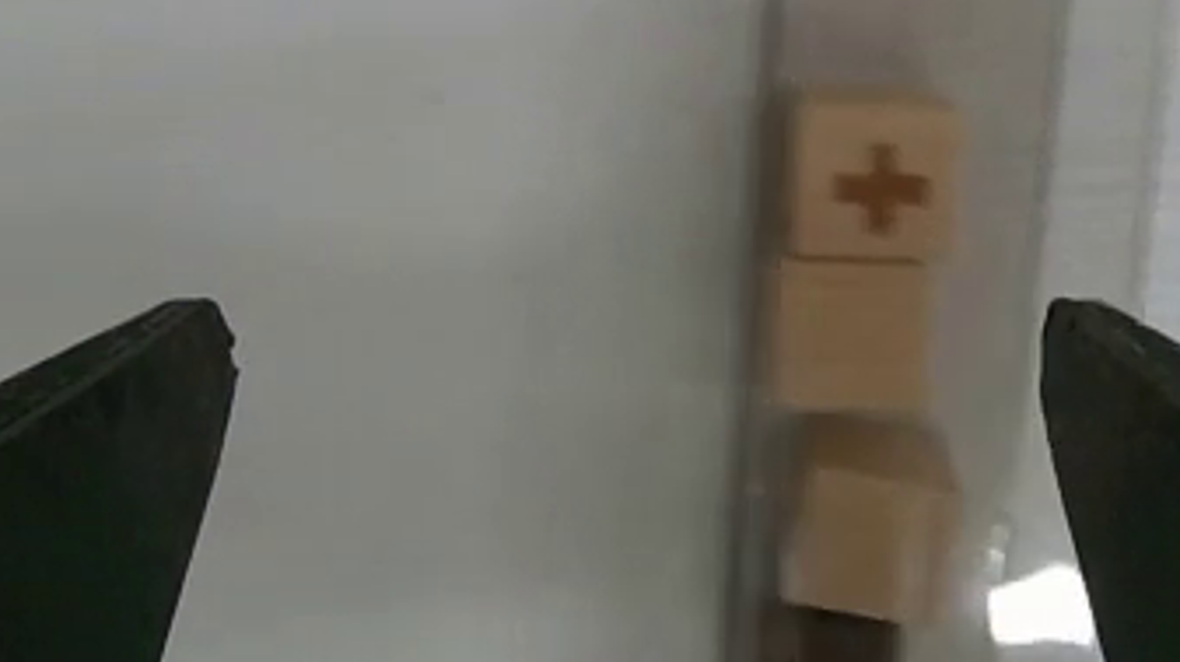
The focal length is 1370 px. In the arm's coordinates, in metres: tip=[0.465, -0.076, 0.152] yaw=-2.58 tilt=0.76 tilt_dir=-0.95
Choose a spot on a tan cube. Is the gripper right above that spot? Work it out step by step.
Tan cube: at (866, 152)
Where the gripper would land: (689, 168)
Error right in the image ≈ 0.035 m
Error up in the image ≈ 0.006 m
Image right, in the arm's axes = (cos(yaw), sin(yaw)) = (cos(-2.58), sin(-2.58)) = (-0.846, -0.533)
Image up, in the arm's axes = (-sin(yaw), cos(yaw)) = (0.533, -0.846)
Move = error right · image right + error up · image up = 0.035 · (-0.846, -0.533) + 0.006 · (0.533, -0.846) = (-0.026, -0.024) m
Goal = tip + move = (0.465, -0.076) + (-0.026, -0.024) = (0.439, -0.100) m
Distance to move = √((-0.026)² + (-0.024)²) = 0.035 m
Lined up (within 0.02 m)? 0.035 ≥ 0.02, so no
